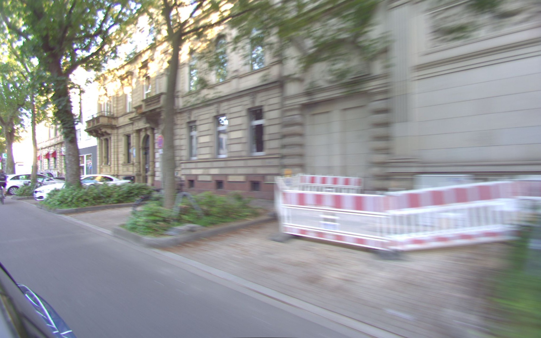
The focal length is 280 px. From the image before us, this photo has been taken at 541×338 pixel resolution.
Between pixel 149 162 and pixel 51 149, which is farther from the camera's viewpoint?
pixel 51 149

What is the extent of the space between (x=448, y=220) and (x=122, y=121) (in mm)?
23370

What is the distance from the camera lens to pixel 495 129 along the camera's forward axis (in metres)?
7.07

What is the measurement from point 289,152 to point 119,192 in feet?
24.2

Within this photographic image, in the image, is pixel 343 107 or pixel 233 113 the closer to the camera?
pixel 343 107

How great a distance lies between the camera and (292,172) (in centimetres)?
1103

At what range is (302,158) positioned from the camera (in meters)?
11.1

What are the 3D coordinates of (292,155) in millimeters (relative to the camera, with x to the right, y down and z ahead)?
(1018, -496, 11064)

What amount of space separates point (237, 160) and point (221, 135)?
9.15ft

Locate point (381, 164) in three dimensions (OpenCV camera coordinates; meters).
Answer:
(3.64, -0.10, 8.84)

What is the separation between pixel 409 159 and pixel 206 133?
1009 centimetres

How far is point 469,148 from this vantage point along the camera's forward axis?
741 cm

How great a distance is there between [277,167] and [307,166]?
1.38 metres

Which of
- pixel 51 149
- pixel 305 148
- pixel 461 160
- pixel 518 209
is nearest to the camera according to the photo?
pixel 518 209

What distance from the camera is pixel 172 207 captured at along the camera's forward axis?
675cm

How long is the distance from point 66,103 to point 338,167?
34.9 ft

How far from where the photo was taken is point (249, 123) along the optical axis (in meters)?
13.0

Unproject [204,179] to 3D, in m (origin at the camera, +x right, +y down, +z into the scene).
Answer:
(-3.30, 0.61, 14.95)

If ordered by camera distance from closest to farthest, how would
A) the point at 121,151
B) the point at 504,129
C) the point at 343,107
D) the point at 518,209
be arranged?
1. the point at 518,209
2. the point at 504,129
3. the point at 343,107
4. the point at 121,151

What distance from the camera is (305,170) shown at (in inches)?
437

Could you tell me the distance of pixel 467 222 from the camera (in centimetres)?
469

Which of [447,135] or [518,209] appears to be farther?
[447,135]

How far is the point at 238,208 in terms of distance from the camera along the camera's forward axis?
7690 millimetres
